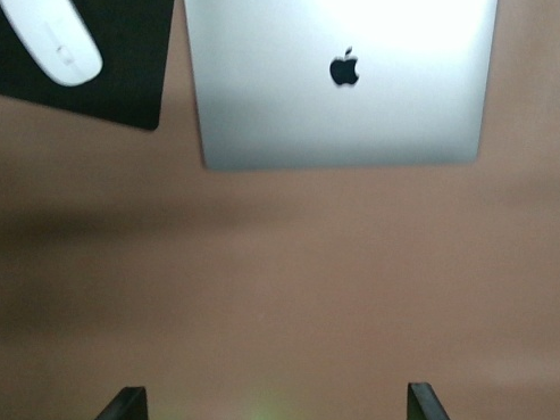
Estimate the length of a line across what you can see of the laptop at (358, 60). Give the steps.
True span ≈ 30.2 cm
Opposite edges: (192, 60), (489, 60)
Apparent span = 489 - 192 = 297 px
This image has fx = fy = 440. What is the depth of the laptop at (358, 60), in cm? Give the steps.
Distance = focal length · true span / apparent span = 440 · 30.2 / 297 = 44.7 cm
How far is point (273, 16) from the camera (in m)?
0.42
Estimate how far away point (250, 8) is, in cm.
42.1
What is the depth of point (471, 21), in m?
0.43
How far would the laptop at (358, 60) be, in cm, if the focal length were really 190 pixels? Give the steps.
Distance = focal length · true span / apparent span = 190 · 30.2 / 297 = 19.3 cm
